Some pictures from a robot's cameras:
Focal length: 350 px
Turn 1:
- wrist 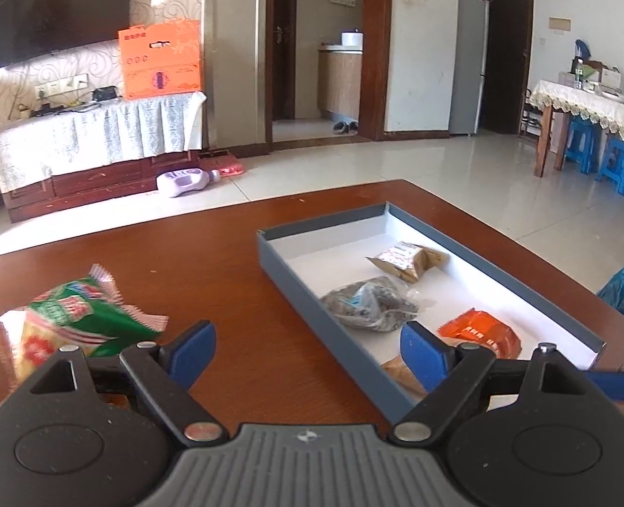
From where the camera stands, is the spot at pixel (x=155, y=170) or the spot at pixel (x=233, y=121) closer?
spot at pixel (x=155, y=170)

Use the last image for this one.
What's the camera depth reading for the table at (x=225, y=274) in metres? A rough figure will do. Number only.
0.4

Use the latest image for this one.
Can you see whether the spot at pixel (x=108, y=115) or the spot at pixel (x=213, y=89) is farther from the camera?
spot at pixel (x=213, y=89)

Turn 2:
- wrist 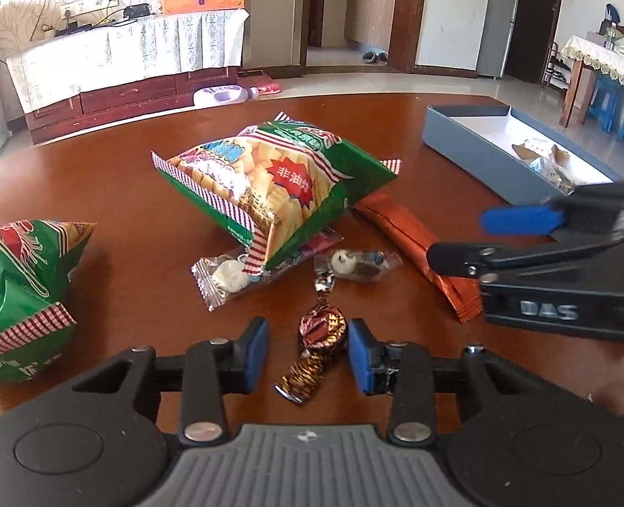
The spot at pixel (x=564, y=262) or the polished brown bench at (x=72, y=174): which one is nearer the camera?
spot at pixel (x=564, y=262)

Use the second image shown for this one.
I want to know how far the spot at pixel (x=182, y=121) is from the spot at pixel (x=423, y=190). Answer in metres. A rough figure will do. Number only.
0.3

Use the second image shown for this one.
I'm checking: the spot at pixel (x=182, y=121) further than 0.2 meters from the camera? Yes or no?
Yes

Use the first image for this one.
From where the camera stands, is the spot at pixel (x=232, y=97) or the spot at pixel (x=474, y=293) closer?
spot at pixel (x=474, y=293)

